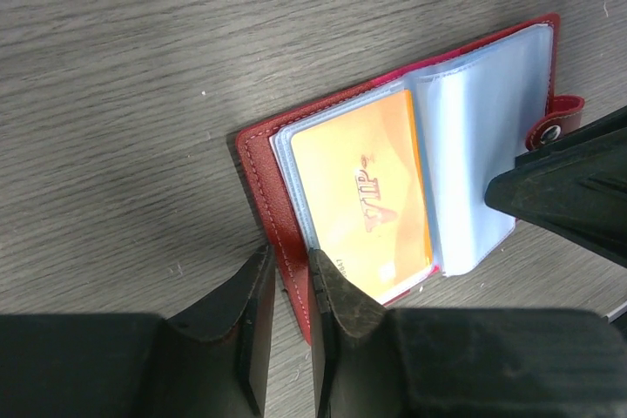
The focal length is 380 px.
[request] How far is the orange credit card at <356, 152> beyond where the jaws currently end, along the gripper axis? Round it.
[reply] 1 inch
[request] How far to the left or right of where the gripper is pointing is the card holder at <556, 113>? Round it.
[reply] 5 inches right
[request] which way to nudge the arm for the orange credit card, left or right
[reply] Right
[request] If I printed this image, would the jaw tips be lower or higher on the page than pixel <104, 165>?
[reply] Lower
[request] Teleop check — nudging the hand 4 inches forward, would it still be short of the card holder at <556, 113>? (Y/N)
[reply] N
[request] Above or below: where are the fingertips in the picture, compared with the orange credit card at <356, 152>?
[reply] Below
